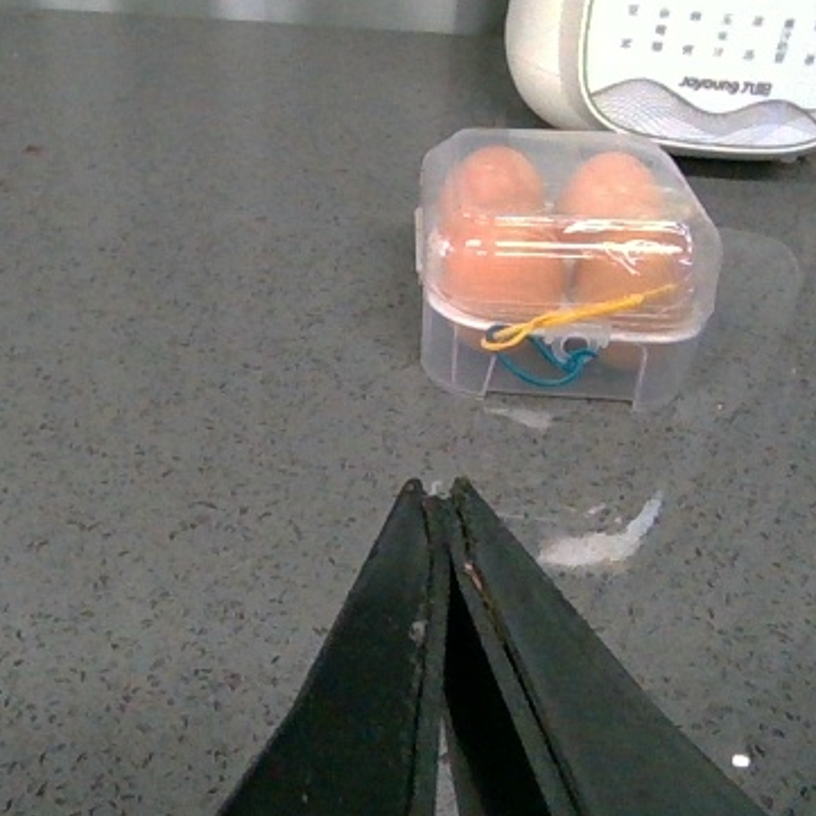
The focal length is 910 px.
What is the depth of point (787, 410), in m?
0.319
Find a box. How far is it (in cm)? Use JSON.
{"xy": [566, 247], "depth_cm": 29.6}
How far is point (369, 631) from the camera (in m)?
0.074
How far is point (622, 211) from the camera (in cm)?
31.2
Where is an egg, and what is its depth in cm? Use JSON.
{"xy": [496, 184], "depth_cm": 32.7}
